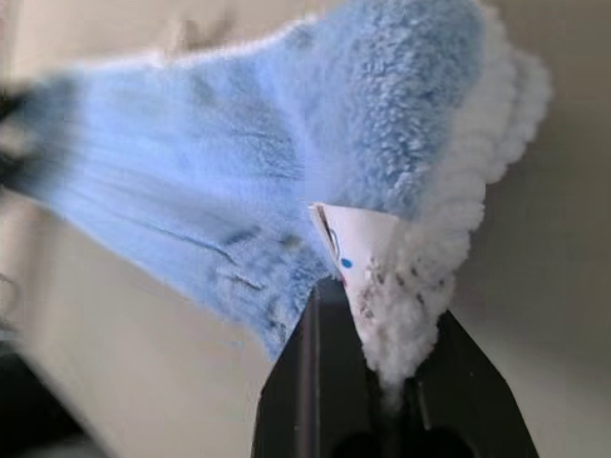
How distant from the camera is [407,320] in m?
0.063

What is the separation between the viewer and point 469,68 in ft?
0.261

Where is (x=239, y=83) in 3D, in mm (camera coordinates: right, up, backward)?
(-19, 42, -146)

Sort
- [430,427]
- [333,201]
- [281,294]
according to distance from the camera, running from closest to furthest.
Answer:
[430,427]
[333,201]
[281,294]

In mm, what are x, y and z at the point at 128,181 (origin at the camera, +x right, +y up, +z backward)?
(-79, 21, -223)

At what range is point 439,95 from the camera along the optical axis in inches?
3.00

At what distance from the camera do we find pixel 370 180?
7.6 cm

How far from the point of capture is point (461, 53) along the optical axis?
0.260ft

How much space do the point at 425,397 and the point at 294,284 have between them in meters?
0.062

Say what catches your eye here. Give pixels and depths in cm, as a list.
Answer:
- small white tag (350, 247): 7.1 cm

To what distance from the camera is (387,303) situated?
2.54 inches

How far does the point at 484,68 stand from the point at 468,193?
24 mm

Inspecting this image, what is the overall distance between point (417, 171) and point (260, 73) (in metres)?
0.080

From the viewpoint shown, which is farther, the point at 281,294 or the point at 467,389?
the point at 281,294

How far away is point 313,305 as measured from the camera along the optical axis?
0.225 feet

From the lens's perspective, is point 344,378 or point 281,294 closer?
point 344,378

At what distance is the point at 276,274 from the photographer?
0.124m
